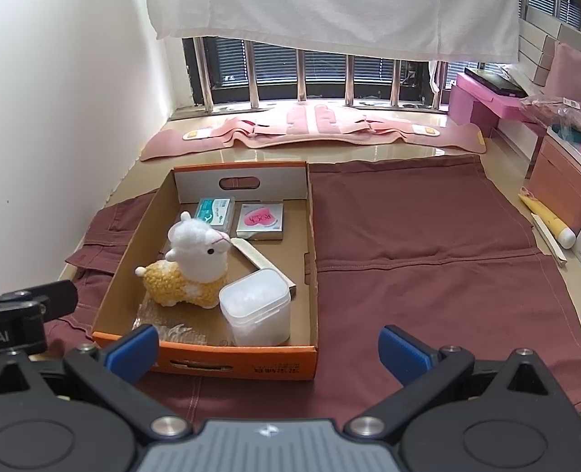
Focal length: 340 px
Work out how far the surface at (130, 197) is from the camera's viewpoint.
A. 22 cm B. 62 cm C. 37 cm
-> B
Looking from the camera, how much further away is the surface at (97, 50) than the surface at (503, 323)?
A. 16 cm B. 10 cm
-> A
Which of the surface at (100, 27) or the surface at (143, 153) is the shorter distance from the camera?
A. the surface at (143, 153) B. the surface at (100, 27)
-> B
How far back from the lens is the surface at (52, 27)?
A. 72 cm B. 139 cm C. 37 cm
-> C
How far away from the viewer does the surface at (319, 402) sit?
A. 64 cm B. 270 cm C. 31 cm D. 131 cm
-> C
